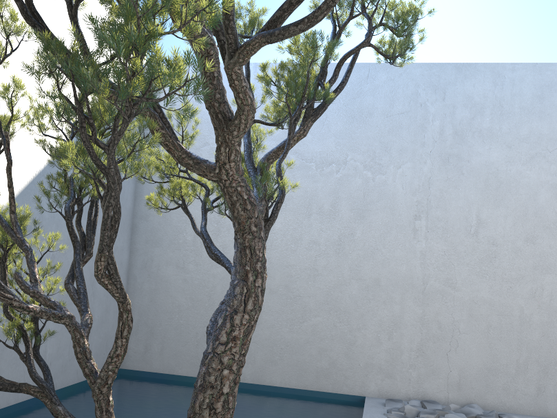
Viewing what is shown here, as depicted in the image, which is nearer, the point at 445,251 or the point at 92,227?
the point at 92,227

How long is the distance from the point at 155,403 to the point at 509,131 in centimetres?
344

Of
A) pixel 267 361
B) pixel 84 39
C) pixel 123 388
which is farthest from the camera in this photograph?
pixel 267 361

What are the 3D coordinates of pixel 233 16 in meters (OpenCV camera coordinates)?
(-0.12, -0.50, 1.61)

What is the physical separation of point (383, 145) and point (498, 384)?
2101mm

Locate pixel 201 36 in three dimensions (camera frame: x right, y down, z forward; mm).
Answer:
(-256, -571, 2041)

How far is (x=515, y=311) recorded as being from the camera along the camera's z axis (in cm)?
478

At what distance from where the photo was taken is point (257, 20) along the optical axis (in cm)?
297

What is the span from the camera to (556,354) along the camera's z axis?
470 centimetres

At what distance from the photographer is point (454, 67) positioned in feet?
16.7

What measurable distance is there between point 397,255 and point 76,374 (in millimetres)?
2691

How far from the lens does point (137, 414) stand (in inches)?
154

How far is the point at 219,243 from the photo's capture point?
5.24m

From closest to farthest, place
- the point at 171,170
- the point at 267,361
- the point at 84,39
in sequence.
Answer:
the point at 84,39
the point at 171,170
the point at 267,361

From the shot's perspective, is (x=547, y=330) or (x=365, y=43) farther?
(x=547, y=330)

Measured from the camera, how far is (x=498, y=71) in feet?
16.5

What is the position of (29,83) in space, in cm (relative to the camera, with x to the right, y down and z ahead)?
(-155, -78, 378)

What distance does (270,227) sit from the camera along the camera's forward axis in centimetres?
240

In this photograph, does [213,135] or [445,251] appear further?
[213,135]

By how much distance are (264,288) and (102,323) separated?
3069 millimetres

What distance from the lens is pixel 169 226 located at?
5342 millimetres

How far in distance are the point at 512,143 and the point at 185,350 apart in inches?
125

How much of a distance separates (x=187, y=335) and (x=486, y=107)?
3.11 metres
